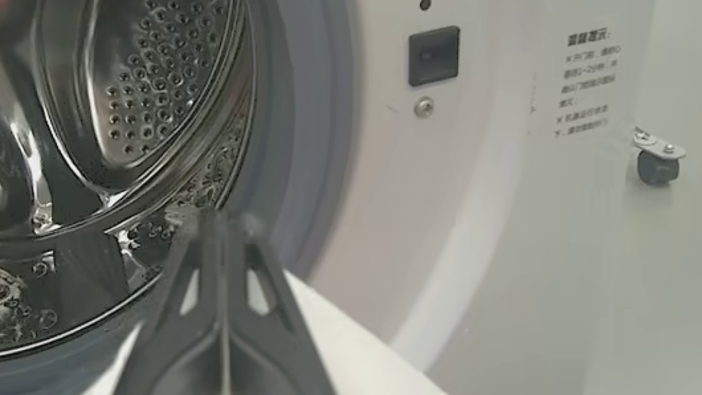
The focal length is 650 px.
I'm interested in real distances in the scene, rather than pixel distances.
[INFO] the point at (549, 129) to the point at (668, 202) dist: 841 millimeters
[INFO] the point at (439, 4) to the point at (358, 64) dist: 32 millimeters
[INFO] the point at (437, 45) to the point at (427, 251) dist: 81 millimeters
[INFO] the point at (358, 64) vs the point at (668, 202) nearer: The point at (358, 64)
